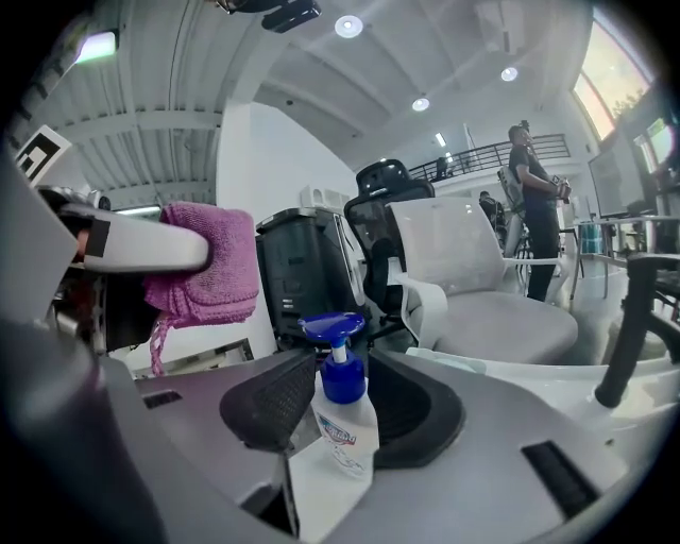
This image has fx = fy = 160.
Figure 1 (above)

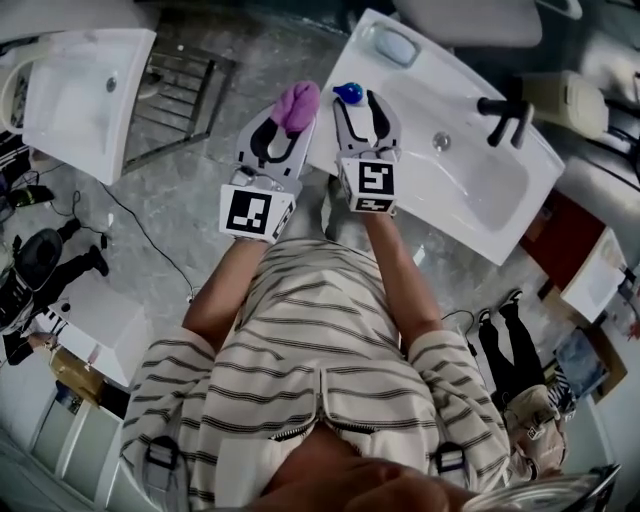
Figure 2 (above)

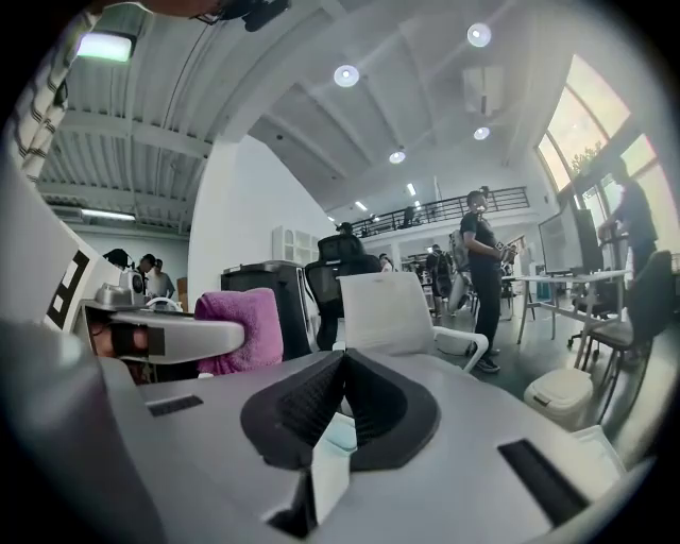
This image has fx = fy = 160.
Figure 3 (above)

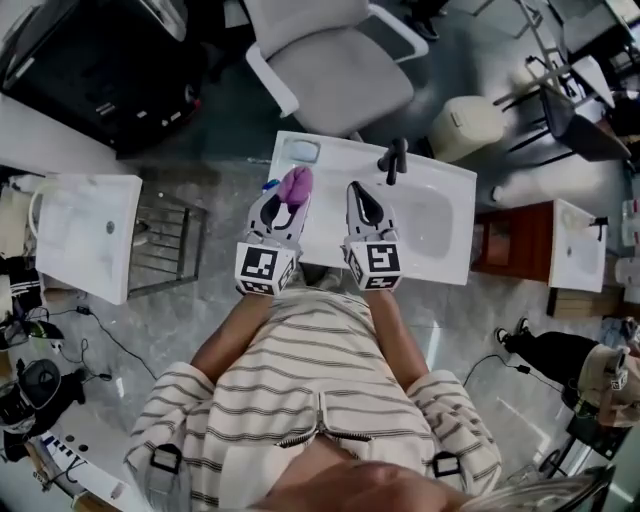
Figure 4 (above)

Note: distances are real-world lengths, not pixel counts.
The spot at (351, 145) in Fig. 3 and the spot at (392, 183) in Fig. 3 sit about 214 cm from each other.
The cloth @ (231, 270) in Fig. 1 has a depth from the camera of 10 cm.
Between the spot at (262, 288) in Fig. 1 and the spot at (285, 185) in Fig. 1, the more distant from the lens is the spot at (285, 185) in Fig. 1.
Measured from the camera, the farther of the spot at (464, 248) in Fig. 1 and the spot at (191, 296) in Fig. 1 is the spot at (464, 248) in Fig. 1.
